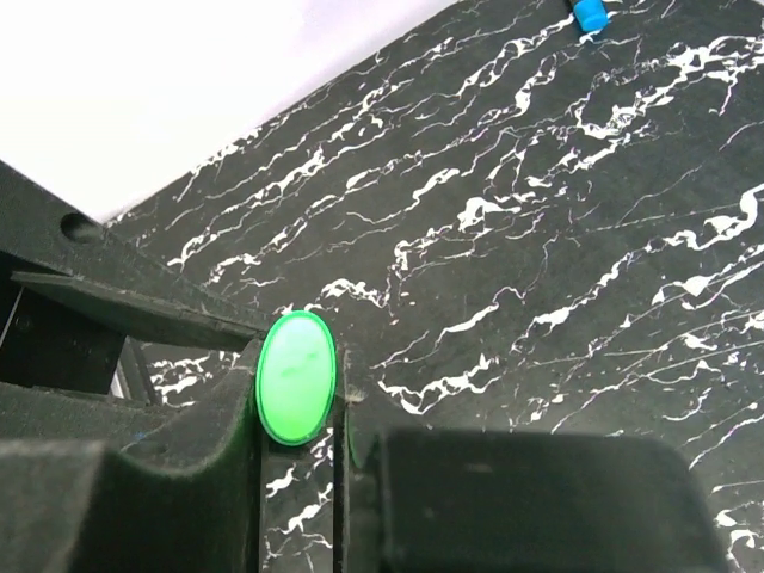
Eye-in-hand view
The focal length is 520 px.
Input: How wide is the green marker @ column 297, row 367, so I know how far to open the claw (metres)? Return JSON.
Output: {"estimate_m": 0.017}
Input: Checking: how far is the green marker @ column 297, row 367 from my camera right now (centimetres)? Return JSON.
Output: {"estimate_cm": 11.1}
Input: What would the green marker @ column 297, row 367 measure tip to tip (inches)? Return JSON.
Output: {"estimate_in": 1.1}
